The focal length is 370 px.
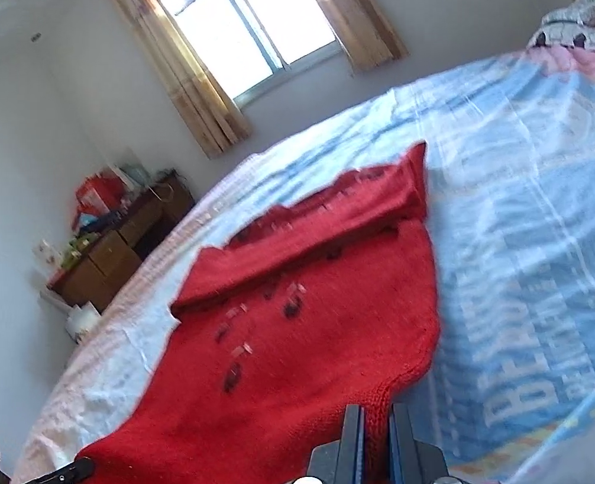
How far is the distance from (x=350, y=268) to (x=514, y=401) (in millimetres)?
205

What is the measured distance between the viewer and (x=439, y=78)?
117.8cm

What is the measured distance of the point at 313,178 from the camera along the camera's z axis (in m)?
0.74

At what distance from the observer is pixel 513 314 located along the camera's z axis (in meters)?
0.20

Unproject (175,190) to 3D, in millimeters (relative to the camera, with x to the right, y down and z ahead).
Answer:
(-941, -423, 2694)

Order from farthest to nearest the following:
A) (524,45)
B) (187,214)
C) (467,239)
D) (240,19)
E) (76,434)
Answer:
(187,214) > (240,19) > (524,45) > (76,434) > (467,239)

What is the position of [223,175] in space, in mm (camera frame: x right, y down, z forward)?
(-569, -512, 2706)

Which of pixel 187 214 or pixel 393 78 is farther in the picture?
pixel 187 214

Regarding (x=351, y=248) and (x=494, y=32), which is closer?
(x=351, y=248)

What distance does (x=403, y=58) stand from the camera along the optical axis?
6.438ft

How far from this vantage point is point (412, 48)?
1.91 meters

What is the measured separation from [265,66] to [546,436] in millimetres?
2580

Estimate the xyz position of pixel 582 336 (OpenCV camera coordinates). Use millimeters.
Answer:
(161, 47, 155)

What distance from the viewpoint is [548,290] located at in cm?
19.3

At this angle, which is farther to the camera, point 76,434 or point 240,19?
point 240,19

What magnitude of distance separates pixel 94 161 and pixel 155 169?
595 mm

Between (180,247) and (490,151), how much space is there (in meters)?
0.76

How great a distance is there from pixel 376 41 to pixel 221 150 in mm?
1245

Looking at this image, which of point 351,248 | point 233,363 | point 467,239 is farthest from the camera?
point 351,248

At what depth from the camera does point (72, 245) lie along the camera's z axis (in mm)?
1881

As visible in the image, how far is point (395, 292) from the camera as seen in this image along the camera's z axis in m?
0.27

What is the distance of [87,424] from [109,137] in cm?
289.5

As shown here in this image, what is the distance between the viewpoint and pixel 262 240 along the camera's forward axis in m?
0.56
